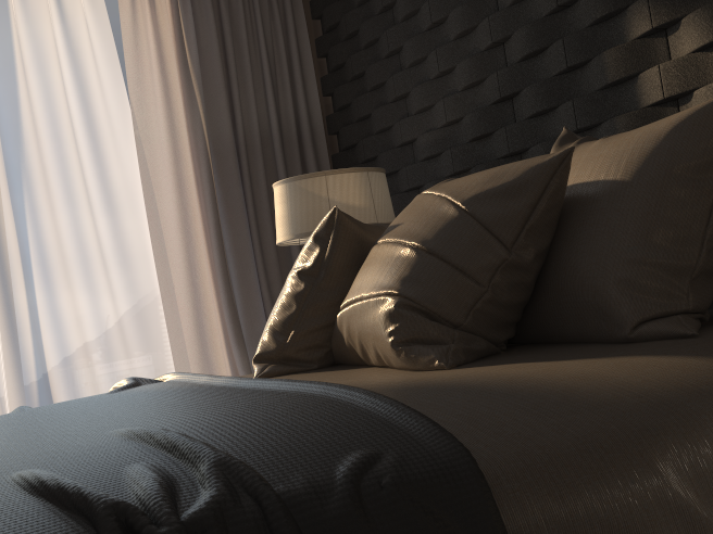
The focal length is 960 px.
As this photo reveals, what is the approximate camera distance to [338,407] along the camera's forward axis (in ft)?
4.44

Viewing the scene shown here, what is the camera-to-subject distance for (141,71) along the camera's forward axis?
4.43 meters

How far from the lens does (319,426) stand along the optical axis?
4.15 ft

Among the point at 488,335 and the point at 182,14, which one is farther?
the point at 182,14

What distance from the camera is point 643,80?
2.68 metres

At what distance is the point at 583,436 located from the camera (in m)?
1.24

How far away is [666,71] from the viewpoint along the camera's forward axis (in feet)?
8.46

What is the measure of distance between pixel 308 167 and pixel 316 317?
262 centimetres

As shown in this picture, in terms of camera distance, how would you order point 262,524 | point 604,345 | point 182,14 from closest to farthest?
point 262,524 < point 604,345 < point 182,14

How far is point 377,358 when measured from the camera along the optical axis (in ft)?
6.64

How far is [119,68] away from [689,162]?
3209mm

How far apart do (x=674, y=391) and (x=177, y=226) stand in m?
3.37

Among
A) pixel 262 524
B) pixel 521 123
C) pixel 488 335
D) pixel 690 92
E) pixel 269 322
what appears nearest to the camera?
pixel 262 524

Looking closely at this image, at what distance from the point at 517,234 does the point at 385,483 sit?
2.96 feet

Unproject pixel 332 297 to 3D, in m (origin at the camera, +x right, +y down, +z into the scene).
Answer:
(-0.06, 0.07, 2.27)

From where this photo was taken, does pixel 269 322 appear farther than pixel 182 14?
No

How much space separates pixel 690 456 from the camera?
126 centimetres

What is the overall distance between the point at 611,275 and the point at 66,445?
1.01 metres

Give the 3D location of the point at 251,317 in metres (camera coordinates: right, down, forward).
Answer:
(-0.49, 0.24, 4.53)

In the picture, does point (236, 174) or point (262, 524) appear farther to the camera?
point (236, 174)

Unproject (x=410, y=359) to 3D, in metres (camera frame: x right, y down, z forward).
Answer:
(0.10, 0.18, 1.83)

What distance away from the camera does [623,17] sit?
2.75 metres

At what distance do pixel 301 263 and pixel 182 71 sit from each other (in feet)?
8.18
